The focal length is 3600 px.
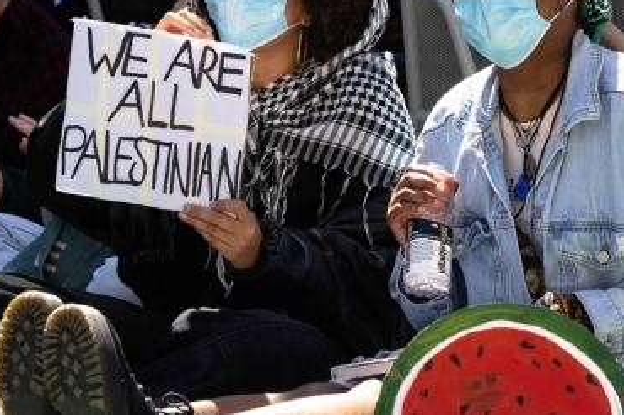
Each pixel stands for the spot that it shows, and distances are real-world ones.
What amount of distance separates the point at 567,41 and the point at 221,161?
778mm

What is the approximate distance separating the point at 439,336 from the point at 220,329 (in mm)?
1496

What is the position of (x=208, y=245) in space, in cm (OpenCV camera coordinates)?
(-23, 8, 801)

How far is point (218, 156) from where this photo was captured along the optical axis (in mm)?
7346

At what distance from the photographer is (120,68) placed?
24.2 feet

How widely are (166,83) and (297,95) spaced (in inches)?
29.7

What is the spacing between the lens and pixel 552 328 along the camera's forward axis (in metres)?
5.95

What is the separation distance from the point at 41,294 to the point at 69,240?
226cm

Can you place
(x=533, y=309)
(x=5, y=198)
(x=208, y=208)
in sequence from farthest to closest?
(x=5, y=198)
(x=208, y=208)
(x=533, y=309)

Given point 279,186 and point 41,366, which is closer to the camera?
point 41,366

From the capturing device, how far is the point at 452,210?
6.86 meters

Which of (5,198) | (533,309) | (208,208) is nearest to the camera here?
(533,309)

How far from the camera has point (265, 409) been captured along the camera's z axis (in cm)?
664

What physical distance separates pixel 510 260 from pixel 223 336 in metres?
0.80

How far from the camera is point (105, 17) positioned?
38.3 feet

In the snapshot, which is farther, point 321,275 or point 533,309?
point 321,275

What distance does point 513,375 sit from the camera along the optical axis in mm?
6015

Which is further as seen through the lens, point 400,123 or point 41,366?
point 400,123

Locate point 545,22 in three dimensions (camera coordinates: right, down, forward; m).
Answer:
(0.45, -0.35, 6.90)

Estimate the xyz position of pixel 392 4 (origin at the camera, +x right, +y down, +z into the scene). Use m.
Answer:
(0.26, -0.67, 11.77)

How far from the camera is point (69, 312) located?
602 centimetres

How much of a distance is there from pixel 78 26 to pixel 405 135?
107 cm

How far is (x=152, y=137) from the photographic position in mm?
7389
